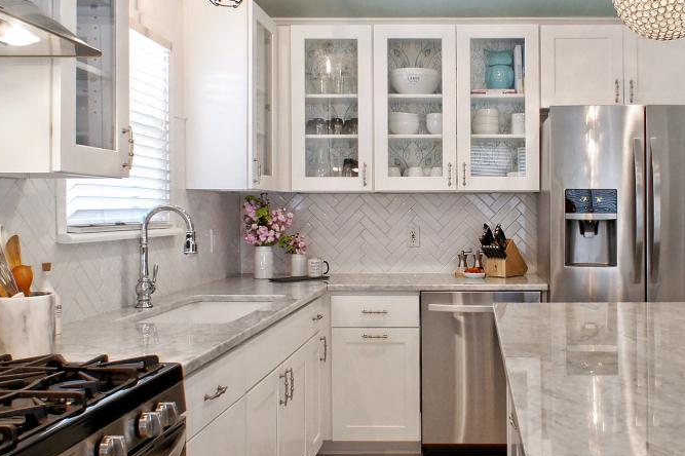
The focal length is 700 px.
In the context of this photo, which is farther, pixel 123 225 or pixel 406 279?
pixel 406 279

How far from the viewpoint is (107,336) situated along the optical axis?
222cm

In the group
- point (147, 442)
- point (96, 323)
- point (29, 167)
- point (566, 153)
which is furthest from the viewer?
point (566, 153)

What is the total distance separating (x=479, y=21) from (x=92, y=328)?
2.52m

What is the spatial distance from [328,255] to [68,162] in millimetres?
2437

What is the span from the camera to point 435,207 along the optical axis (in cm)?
415

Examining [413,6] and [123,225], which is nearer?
[123,225]

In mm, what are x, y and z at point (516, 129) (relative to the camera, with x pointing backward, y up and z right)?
(-3735, 537, 950)

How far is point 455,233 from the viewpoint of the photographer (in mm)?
4144

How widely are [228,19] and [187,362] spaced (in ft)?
6.83

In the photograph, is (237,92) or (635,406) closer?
(635,406)

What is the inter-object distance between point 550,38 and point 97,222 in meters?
2.42

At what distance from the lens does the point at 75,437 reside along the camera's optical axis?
134 centimetres

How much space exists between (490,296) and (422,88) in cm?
120

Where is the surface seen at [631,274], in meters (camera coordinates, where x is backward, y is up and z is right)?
(-3.24, -0.23, 1.40)

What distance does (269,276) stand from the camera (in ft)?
13.0

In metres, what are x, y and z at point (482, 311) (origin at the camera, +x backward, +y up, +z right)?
(-3.52, -0.43, 0.72)

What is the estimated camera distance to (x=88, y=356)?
1910mm

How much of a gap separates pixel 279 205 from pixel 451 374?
4.87 ft

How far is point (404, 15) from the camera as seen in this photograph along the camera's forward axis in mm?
4019

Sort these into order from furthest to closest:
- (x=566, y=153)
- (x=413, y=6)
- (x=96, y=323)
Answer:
(x=413, y=6), (x=566, y=153), (x=96, y=323)

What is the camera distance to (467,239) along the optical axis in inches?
163

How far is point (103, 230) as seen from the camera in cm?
275
